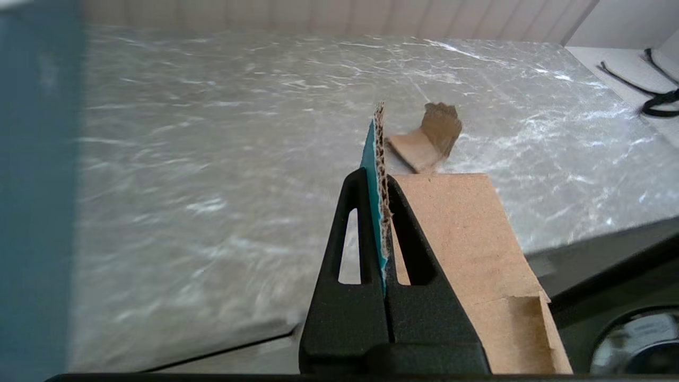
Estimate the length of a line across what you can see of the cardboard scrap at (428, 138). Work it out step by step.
Actual size ≈ 10.3 cm
Endpoints: (404, 160), (456, 114)
Size in the image = sqrt((456 - 404)^2 + (160 - 114)^2) = 69 px
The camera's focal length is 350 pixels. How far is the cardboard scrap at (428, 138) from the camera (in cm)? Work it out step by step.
Distance from the camera = focal length * actual size / size in the image = 350 * 10.3 / 69 = 52.2 cm
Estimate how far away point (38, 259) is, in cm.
24.5
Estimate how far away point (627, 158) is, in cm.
63.7
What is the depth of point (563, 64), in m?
0.83
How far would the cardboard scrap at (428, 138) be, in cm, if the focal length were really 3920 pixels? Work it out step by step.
Distance from the camera = focal length * actual size / size in the image = 3920 * 10.3 / 69 = 585.2 cm
